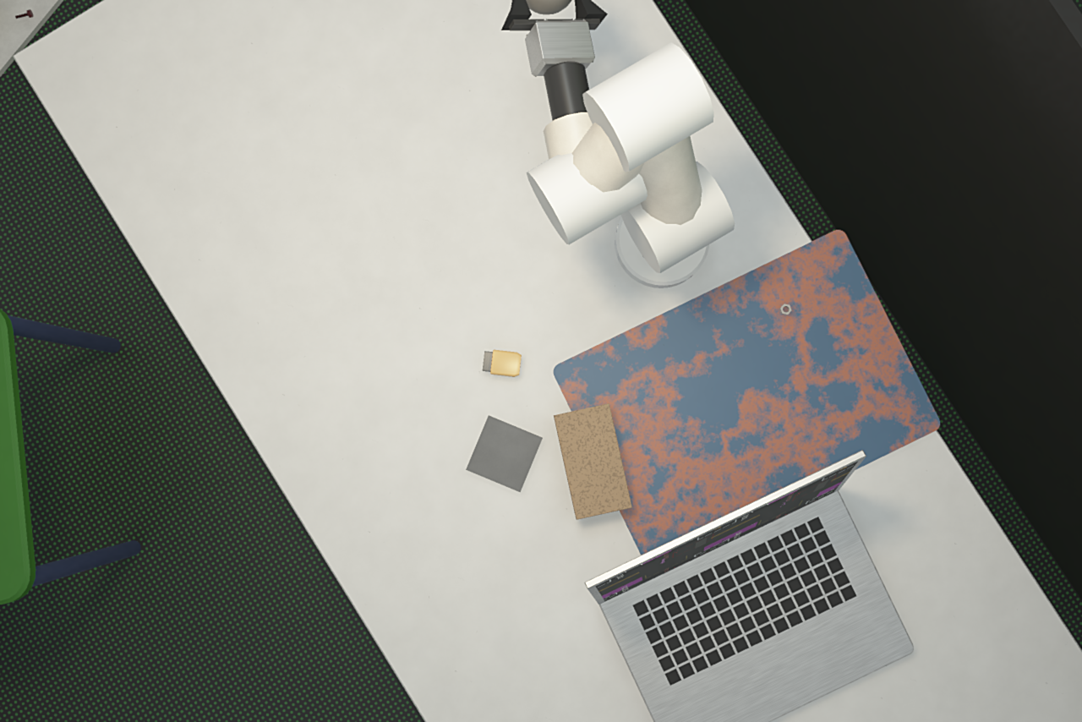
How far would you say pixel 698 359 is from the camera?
1.427 m

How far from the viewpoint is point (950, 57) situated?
136.1cm

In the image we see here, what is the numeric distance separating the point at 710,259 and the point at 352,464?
1.763ft

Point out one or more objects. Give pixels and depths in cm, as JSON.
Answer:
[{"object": "plug", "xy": [502, 363], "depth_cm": 141.7}, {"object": "box", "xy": [592, 462], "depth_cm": 138.8}]

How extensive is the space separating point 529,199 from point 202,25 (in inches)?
19.38

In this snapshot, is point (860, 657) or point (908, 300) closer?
point (860, 657)

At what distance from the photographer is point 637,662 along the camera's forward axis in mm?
1393

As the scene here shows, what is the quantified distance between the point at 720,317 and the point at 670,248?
229 mm

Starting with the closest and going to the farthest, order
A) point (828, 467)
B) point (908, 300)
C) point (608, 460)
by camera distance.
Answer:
point (828, 467) → point (608, 460) → point (908, 300)

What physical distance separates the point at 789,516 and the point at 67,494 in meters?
1.365

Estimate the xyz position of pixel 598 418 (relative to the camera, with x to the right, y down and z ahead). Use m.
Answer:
(0.073, 0.072, 1.391)

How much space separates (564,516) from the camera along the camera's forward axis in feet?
4.647

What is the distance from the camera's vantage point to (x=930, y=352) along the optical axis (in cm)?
200.9

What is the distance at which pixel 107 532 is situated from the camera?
204.5 centimetres

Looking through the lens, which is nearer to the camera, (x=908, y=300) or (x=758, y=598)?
(x=758, y=598)

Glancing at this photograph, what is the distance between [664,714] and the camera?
4.556 ft

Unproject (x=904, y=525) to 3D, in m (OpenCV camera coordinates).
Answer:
(0.468, 0.212, 1.415)

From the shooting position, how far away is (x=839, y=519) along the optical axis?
1404 mm
